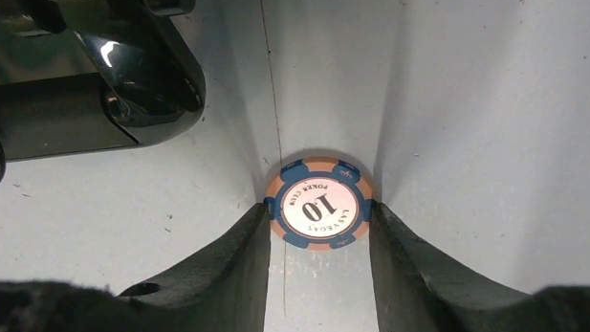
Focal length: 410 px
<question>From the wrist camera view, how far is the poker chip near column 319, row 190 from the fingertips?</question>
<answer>Around 0.4 inches.</answer>
